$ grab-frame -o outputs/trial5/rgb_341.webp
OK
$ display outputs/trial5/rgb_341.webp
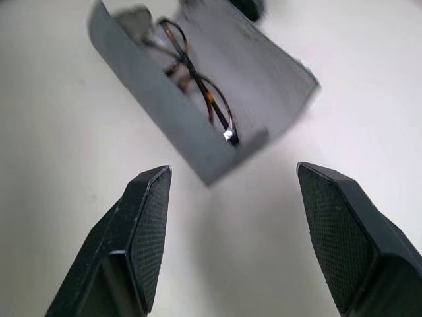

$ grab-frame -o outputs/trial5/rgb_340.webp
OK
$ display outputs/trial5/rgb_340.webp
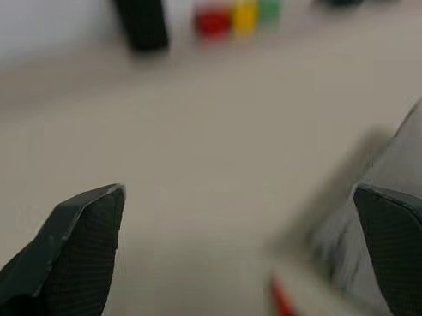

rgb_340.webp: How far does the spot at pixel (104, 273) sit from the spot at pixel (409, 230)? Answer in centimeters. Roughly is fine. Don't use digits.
Seven centimetres.
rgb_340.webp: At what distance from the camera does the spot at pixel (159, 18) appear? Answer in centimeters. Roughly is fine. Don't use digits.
Forty-six centimetres.
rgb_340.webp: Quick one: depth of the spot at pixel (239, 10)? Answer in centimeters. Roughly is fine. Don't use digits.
Forty-nine centimetres.
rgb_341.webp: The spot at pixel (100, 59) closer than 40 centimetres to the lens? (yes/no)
Yes.
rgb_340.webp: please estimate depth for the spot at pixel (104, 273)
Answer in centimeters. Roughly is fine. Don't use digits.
Eight centimetres.
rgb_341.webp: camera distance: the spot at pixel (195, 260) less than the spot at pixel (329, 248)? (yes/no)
No.
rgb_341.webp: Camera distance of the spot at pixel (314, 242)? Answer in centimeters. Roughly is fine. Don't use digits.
Eight centimetres.
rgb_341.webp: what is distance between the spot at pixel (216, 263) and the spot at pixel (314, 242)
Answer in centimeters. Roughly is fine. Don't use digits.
Seven centimetres.
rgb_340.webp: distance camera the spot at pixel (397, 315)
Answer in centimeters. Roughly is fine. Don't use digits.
Eight centimetres.
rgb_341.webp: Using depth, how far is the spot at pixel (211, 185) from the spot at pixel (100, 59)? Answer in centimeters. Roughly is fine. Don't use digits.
Fourteen centimetres.
